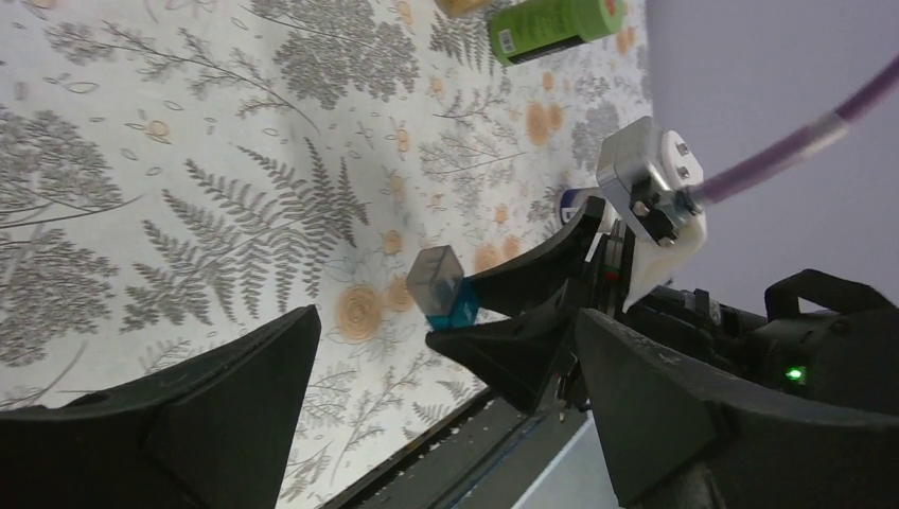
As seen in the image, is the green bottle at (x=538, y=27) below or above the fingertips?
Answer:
above
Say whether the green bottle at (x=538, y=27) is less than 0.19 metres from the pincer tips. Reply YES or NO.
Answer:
NO
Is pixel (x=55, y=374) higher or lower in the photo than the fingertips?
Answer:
lower
